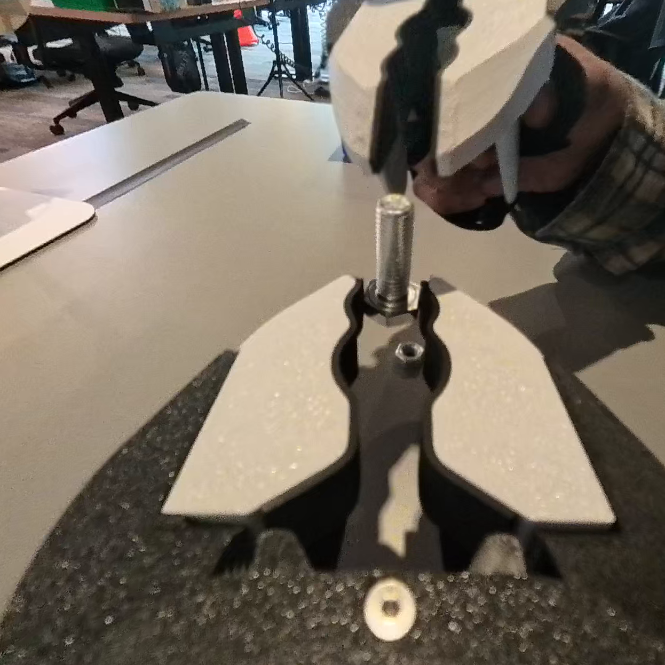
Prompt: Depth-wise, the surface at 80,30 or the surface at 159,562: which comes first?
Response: The surface at 159,562.

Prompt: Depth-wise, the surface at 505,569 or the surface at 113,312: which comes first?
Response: The surface at 505,569.

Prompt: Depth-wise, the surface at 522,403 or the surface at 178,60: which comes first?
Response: The surface at 522,403.

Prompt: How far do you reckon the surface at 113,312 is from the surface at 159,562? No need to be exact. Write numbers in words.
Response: Twenty-nine centimetres.

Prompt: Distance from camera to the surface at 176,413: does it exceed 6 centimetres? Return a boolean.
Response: True

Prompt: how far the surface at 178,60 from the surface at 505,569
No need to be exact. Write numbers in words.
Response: Three hundred sixty-two centimetres.

